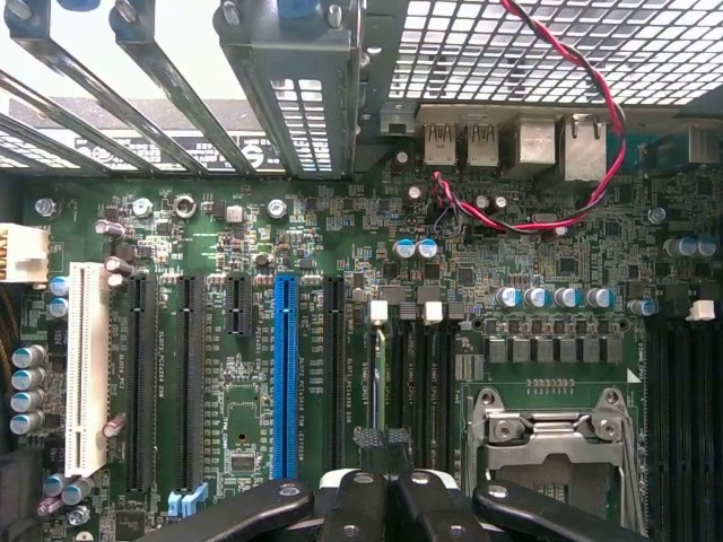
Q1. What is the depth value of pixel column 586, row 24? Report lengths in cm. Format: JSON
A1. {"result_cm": 11.3}

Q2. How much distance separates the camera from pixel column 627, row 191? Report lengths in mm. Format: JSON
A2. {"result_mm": 202}

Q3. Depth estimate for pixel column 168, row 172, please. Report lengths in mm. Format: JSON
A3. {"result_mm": 188}

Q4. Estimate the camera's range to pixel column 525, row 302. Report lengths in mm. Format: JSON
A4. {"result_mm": 196}

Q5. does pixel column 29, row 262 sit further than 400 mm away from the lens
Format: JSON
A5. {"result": false}

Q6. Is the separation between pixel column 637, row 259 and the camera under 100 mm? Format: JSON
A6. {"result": false}

